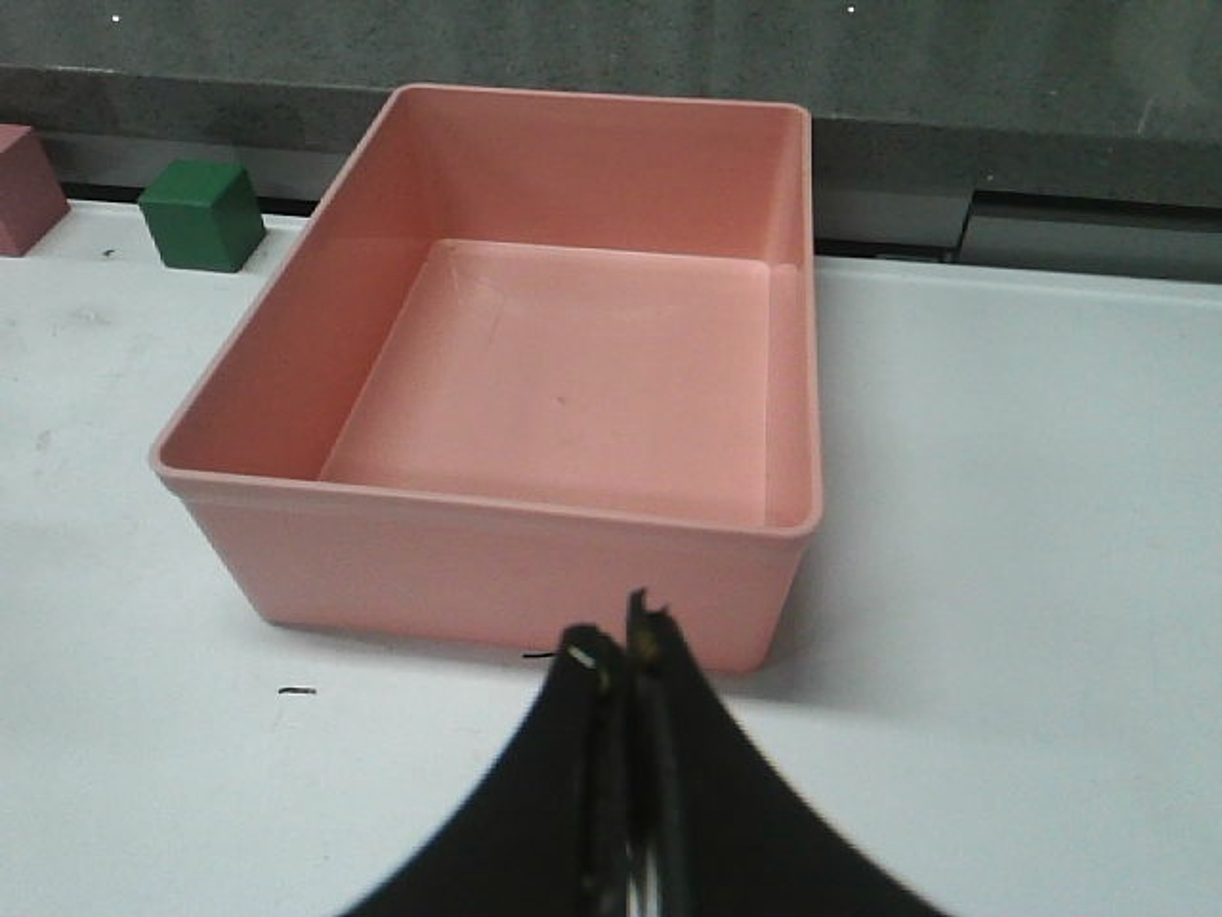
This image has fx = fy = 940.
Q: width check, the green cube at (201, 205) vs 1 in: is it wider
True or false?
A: True.
